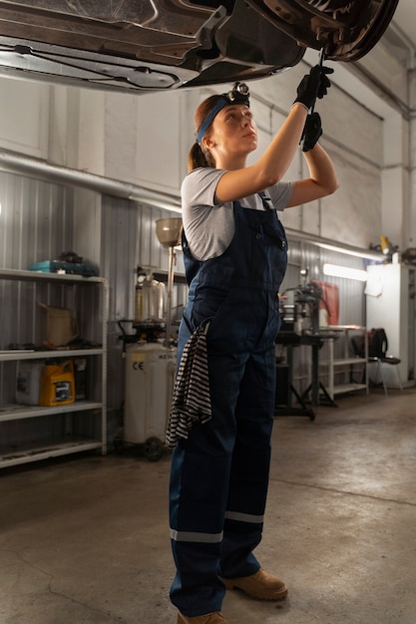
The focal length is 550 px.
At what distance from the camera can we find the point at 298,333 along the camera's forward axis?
586 cm

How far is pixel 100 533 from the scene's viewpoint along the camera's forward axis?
2.54 metres

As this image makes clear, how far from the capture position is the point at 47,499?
3.07 meters

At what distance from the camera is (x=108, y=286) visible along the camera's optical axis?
4328 mm

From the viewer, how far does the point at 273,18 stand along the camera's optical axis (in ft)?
5.18

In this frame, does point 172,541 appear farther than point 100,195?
No

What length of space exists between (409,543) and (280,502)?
763 mm

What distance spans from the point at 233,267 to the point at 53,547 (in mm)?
1556

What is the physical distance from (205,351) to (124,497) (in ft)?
5.86

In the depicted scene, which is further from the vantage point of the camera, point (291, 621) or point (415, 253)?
point (415, 253)

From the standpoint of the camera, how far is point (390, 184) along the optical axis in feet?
30.8

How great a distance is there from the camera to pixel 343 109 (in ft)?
27.7

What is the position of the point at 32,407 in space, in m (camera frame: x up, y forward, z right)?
(-0.66, 3.85, -1.23)

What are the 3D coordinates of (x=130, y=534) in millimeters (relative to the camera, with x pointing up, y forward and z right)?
(-1017, 2516, -355)

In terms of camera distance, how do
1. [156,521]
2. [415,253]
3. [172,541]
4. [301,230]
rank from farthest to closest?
[415,253] → [301,230] → [156,521] → [172,541]

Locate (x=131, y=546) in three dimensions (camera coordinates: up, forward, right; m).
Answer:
(-1.01, 2.37, -0.33)

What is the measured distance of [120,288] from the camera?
4559mm

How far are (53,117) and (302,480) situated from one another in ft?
10.9

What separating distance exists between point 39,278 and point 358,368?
578 centimetres

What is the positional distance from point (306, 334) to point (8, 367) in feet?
10.6

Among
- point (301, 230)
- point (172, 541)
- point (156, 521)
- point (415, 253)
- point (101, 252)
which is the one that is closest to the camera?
point (172, 541)

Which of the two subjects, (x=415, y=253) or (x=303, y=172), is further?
(x=415, y=253)

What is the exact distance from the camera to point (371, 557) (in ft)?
7.43
